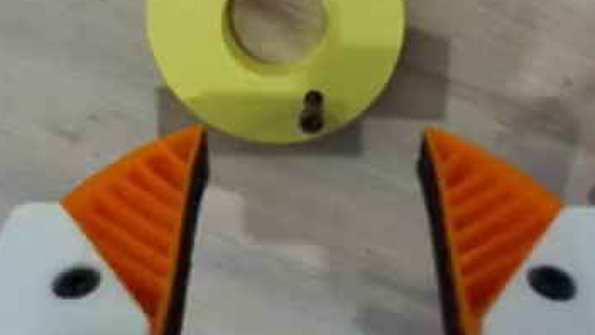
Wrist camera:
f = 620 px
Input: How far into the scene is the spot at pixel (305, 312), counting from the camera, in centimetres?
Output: Its depth is about 28.5 centimetres.
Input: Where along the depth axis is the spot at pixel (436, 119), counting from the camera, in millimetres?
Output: About 240 millimetres.
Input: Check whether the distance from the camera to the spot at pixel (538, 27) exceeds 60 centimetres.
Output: no
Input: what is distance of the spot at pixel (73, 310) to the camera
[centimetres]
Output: It's about 14.2 centimetres away.
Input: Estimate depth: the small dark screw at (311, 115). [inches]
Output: I'd say 8.4 inches.
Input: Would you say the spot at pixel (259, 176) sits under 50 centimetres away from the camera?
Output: yes
